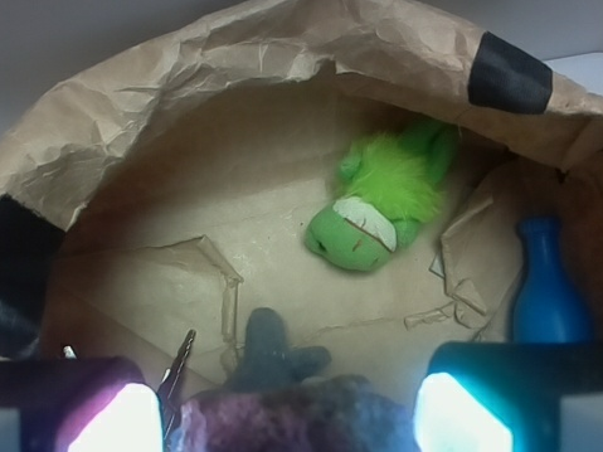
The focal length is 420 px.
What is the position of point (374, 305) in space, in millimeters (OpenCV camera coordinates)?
(33, 36, 189)

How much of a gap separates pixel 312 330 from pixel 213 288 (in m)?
0.048

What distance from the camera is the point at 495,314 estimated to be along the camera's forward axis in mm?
190

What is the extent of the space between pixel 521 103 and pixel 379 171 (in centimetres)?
6.1

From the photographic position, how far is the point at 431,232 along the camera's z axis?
19.4 centimetres

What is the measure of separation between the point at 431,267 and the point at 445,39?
0.107 metres

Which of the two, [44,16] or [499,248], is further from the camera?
[499,248]

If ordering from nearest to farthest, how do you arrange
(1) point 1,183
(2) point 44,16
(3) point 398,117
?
1. (1) point 1,183
2. (2) point 44,16
3. (3) point 398,117

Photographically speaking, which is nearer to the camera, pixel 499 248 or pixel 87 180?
pixel 87 180

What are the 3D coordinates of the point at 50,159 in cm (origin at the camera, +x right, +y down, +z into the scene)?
(-6.0, -1.6, 9.5)

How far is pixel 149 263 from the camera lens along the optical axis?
0.594 feet

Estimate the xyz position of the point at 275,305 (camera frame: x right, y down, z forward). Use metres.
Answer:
(-0.012, 0.035, 0.185)

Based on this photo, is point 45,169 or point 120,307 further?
point 120,307

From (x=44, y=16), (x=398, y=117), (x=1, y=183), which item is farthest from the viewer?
(x=398, y=117)

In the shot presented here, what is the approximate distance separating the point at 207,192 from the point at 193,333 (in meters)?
0.063

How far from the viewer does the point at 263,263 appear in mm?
186

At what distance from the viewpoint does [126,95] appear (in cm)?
10.5

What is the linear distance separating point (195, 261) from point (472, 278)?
12.5 centimetres

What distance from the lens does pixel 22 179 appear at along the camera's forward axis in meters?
0.092

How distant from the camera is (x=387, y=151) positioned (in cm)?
16.6

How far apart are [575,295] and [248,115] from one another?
15.7cm

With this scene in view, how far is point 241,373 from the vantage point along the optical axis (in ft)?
0.585

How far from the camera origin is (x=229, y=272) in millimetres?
183
